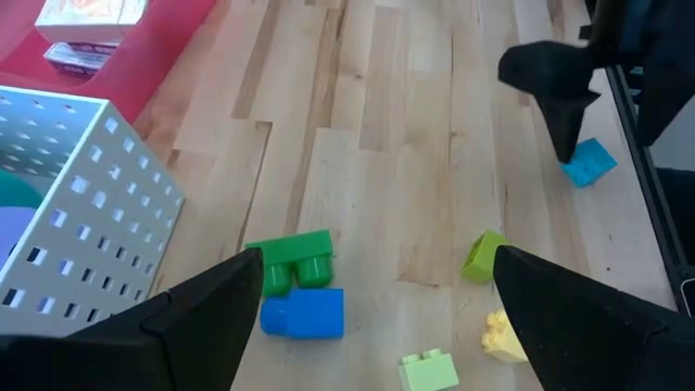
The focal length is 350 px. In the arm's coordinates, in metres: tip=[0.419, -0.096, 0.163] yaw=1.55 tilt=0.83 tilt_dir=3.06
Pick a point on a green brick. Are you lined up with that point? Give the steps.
Green brick: pixel (476, 270)
Going straight down, the gripper lands at: (351, 330)
Gap right in the image ≈ 0.096 m
Gap up in the image ≈ 0.041 m
Image right, in the arm's axes = (cos(yaw), sin(yaw)) = (cos(1.55), sin(1.55)) = (0.021, 1.000)
Image up, in the arm's axes = (-sin(yaw), cos(yaw)) = (-1.000, 0.021)
Move = gap right · image right + gap up · image up = 0.096 · (0.021, 1.000) + 0.041 · (-1.000, 0.021) = (-0.039, 0.097) m
Target = tip + move = (0.419, -0.096) + (-0.039, 0.097) = (0.380, 0.001) m
Length of the move = √((-0.039)² + 0.097²) = 0.105 m
Lined up (within 0.02 m)? 0.105 ≥ 0.02, so no
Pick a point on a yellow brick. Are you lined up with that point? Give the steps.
Yellow brick: pixel (501, 341)
Going straight down, the gripper lands at: (351, 330)
Gap right in the image ≈ 0.101 m
Gap up in the image ≈ -0.011 m
Image right, in the arm's axes = (cos(yaw), sin(yaw)) = (cos(1.55), sin(1.55)) = (0.021, 1.000)
Image up, in the arm's axes = (-sin(yaw), cos(yaw)) = (-1.000, 0.021)
Move = gap right · image right + gap up · image up = 0.101 · (0.021, 1.000) + (-0.011) · (-1.000, 0.021) = (0.013, 0.101) m
Target = tip + move = (0.419, -0.096) + (0.013, 0.101) = (0.432, 0.005) m
Length of the move = √(0.013² + 0.101²) = 0.102 m
Lined up (within 0.02 m)? 0.102 ≥ 0.02, so no
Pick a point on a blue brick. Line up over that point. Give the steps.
Blue brick: pixel (592, 162)
Going straight down, the gripper lands at: (351, 330)
Gap right in the image ≈ 0.215 m
Gap up in the image ≈ 0.138 m
Image right, in the arm's axes = (cos(yaw), sin(yaw)) = (cos(1.55), sin(1.55)) = (0.021, 1.000)
Image up, in the arm's axes = (-sin(yaw), cos(yaw)) = (-1.000, 0.021)
Move = gap right · image right + gap up · image up = 0.215 · (0.021, 1.000) + 0.138 · (-1.000, 0.021) = (-0.133, 0.218) m
Target = tip + move = (0.419, -0.096) + (-0.133, 0.218) = (0.286, 0.122) m
Length of the move = √((-0.133)² + 0.218²) = 0.255 m
Lined up before the move (within 0.02 m)? 0.255 ≥ 0.02, so no
